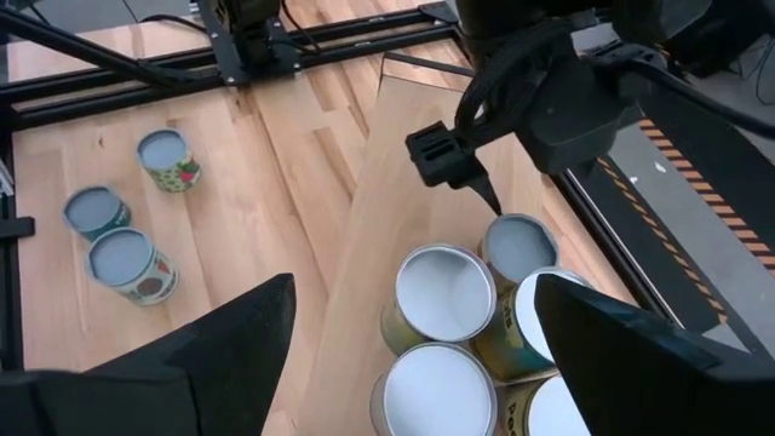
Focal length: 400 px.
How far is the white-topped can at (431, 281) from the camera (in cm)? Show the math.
Physical size: about 6.5 cm
Endpoints: (424, 246), (444, 341)
Size in the image = sqrt((444 - 424)^2 + (341 - 246)^2) = 97 px
Distance from the camera = focal length * physical size / size in the image = 400 * 6.5 / 97 = 26.8 cm
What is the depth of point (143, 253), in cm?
41.8
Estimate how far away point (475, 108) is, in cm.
26.3
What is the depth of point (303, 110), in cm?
62.9
